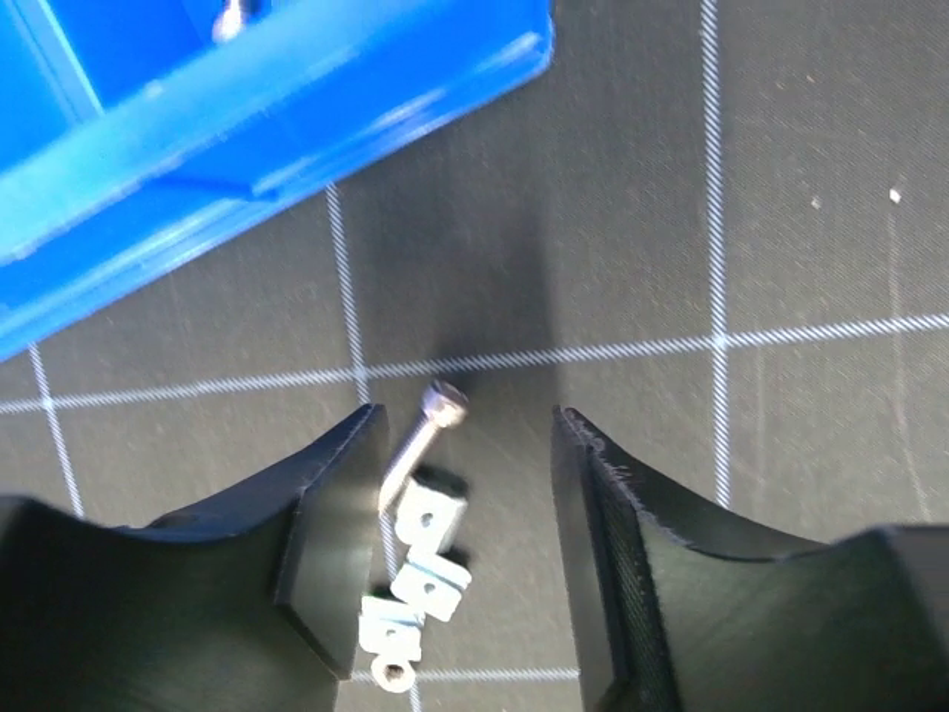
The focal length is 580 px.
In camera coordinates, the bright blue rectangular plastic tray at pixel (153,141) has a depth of 8 cm.
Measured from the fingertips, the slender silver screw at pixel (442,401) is 2 cm away.
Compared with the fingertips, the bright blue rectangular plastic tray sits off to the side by 4 cm to the left.
